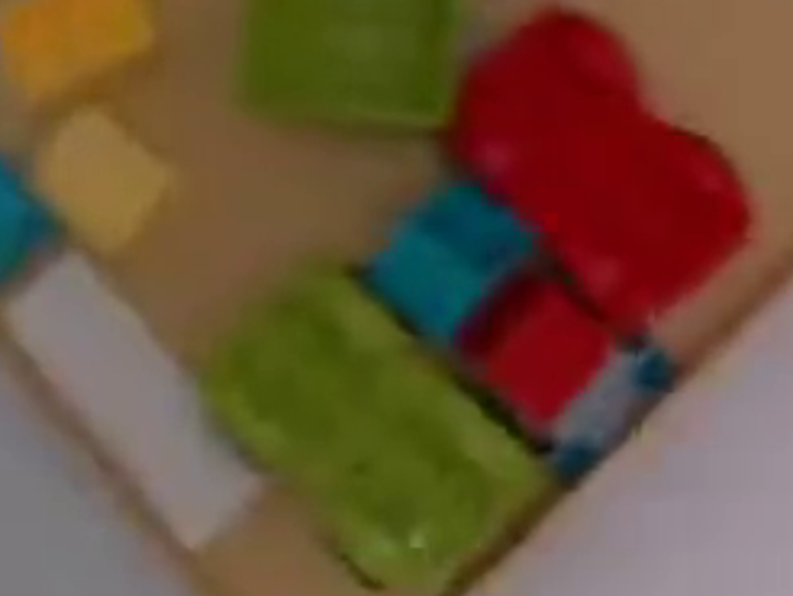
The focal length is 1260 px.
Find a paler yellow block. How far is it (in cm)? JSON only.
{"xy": [107, 185], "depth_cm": 39.0}
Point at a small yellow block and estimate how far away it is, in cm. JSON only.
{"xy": [78, 33], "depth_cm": 39.6}
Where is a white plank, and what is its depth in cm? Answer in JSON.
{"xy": [133, 394], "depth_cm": 38.4}
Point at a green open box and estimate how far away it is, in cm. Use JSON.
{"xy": [356, 20], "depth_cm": 37.7}
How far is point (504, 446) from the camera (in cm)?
36.0
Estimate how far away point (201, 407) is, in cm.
38.0
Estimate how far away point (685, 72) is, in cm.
40.4
